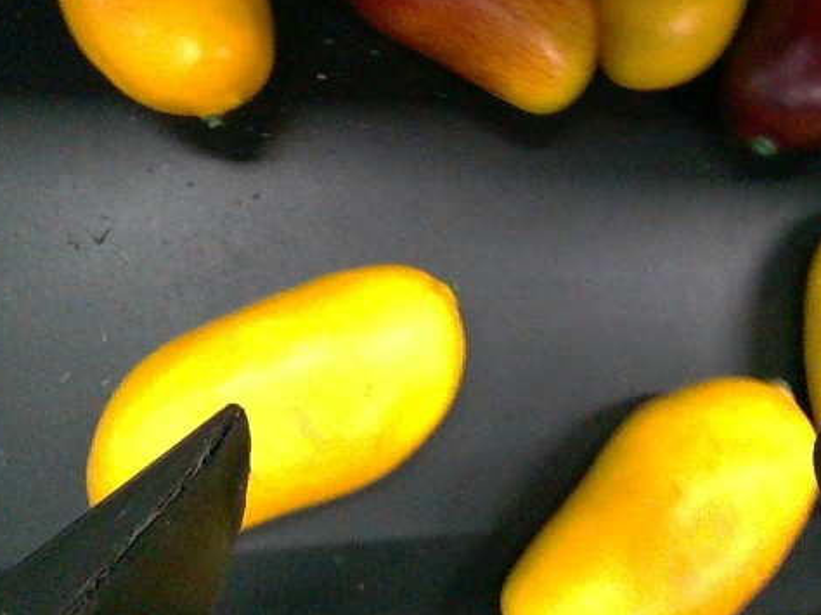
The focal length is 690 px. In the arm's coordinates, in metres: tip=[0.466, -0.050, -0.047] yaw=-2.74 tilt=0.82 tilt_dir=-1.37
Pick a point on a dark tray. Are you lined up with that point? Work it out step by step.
Dark tray: at (442, 203)
Where the gripper would land, going straight down: (419, 453)
Error right in the picture ≈ 0.009 m
Error up in the picture ≈ 0.090 m
Picture right, in the arm's axes = (cos(yaw), sin(yaw)) = (cos(-2.74), sin(-2.74)) = (-0.920, -0.391)
Picture up, in the arm's axes = (-sin(yaw), cos(yaw)) = (0.391, -0.920)
Move = error right * picture right + error up * picture up = 0.009 * (-0.920, -0.391) + 0.090 * (0.391, -0.920) = (0.027, -0.086) m
Target = tip + move = (0.466, -0.050) + (0.027, -0.086) = (0.493, -0.136) m
Distance to move = sqrt(0.027^2 + (-0.086)^2) = 0.090 m
Lined up (within 0.02 m)? 0.090 >= 0.02, so no
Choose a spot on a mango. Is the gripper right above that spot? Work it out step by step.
Mango: at (665, 525)
Where the gripper would land, going straight down: (419, 453)
Error right in the picture ≈ 0.073 m
Error up in the picture ≈ -0.020 m
Picture right, in the arm's axes = (cos(yaw), sin(yaw)) = (cos(-2.74), sin(-2.74)) = (-0.920, -0.391)
Picture up, in the arm's axes = (-sin(yaw), cos(yaw)) = (0.391, -0.920)
Move = error right * picture right + error up * picture up = 0.073 * (-0.920, -0.391) + (-0.020) * (0.391, -0.920) = (-0.075, -0.010) m
Target = tip + move = (0.466, -0.050) + (-0.075, -0.010) = (0.391, -0.060) m
Distance to move = sqrt((-0.075)^2 + (-0.010)^2) = 0.076 m
Lined up (within 0.02 m)? 0.076 >= 0.02, so no
